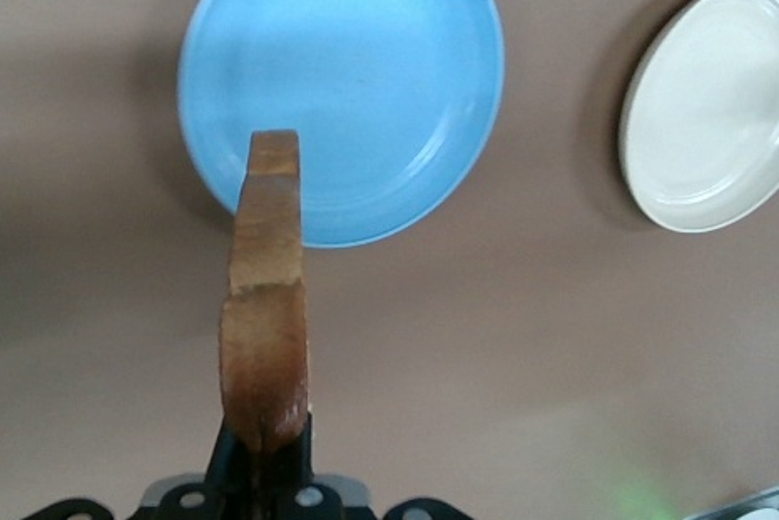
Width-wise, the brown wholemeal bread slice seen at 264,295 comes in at 0.6 inches.
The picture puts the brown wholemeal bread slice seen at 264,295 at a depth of 5.0 inches.
